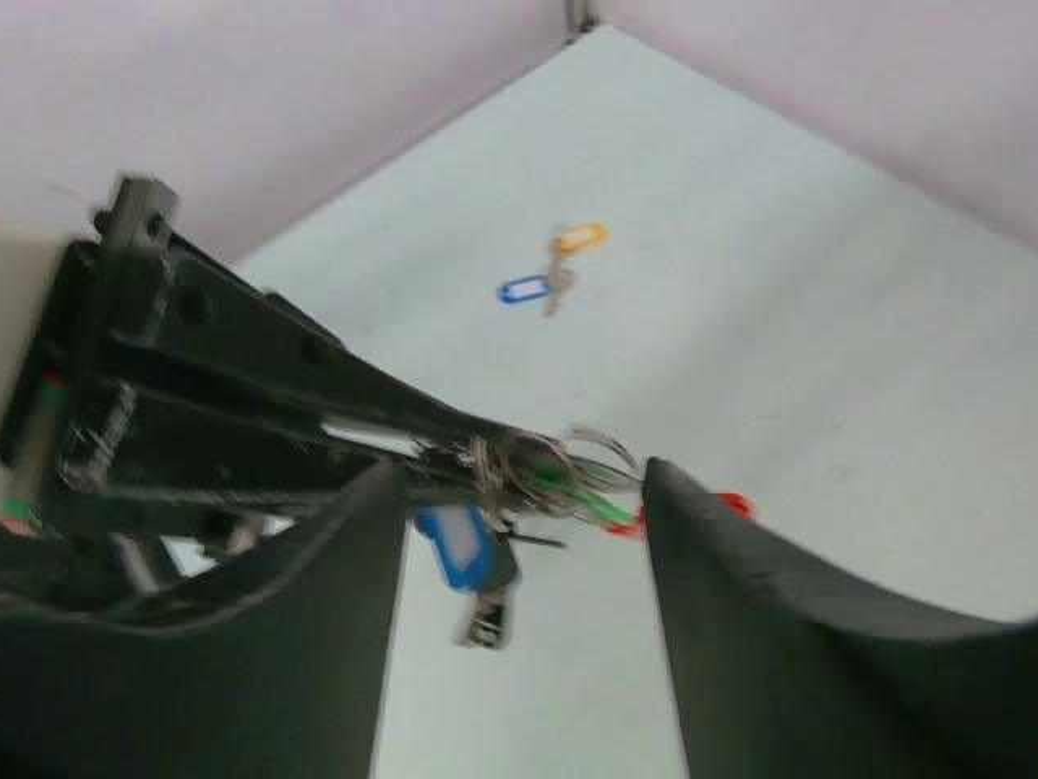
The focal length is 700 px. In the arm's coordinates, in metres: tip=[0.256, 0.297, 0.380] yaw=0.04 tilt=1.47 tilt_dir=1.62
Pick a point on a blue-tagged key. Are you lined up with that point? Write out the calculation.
Blue-tagged key: at (453, 526)
Going straight down, the gripper lands at: (609, 727)
Error right in the image ≈ -0.036 m
Error up in the image ≈ 0.023 m
Image right, in the arm's axes = (cos(yaw), sin(yaw)) = (cos(0.04), sin(0.04)) = (0.999, 0.040)
Image up, in the arm's axes = (-sin(yaw), cos(yaw)) = (-0.040, 0.999)
Move = error right × image right + error up × image up = -0.036 × (0.999, 0.040) + 0.023 × (-0.040, 0.999) = (-0.037, 0.022) m
Target = tip + move = (0.256, 0.297) + (-0.037, 0.022) = (0.219, 0.319) m
Distance to move = √((-0.037)² + 0.022²) = 0.043 m
Lined up (within 0.02 m)? 0.043 ≥ 0.02, so no
